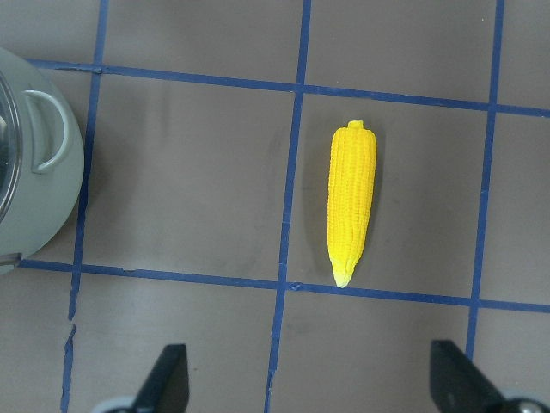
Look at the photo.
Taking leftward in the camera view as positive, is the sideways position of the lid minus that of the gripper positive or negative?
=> positive
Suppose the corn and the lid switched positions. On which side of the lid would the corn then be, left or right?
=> left
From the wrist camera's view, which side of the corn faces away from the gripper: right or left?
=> right
